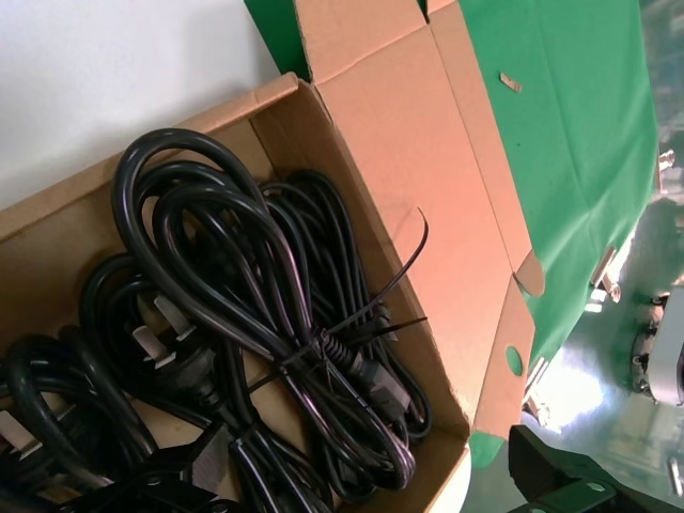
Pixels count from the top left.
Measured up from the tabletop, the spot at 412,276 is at 53mm.
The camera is 212mm above the tabletop.
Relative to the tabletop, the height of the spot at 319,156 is 37mm.
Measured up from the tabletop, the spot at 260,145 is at 0mm.
